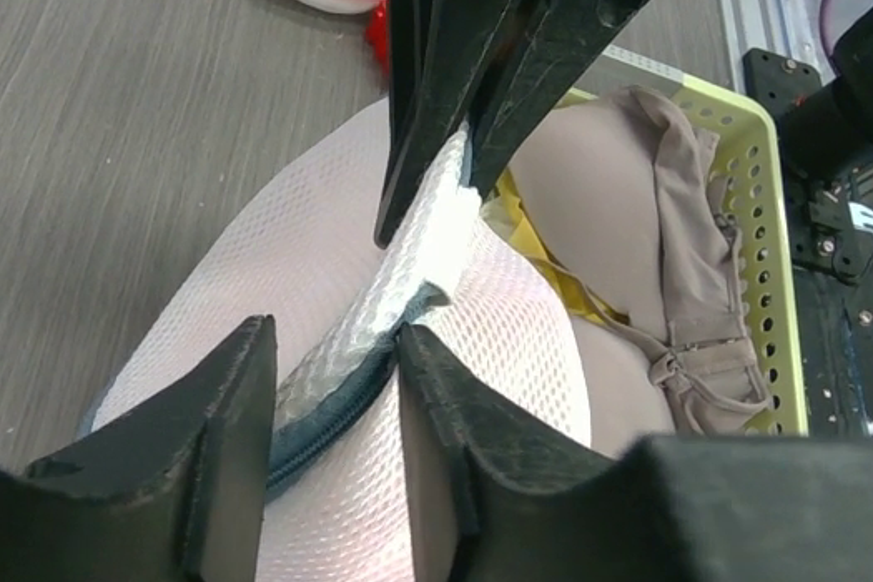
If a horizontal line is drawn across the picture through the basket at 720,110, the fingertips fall below it.
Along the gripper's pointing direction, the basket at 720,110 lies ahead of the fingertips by 27 centimetres.
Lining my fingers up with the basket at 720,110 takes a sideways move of 24 centimetres right.
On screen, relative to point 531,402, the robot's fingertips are higher.
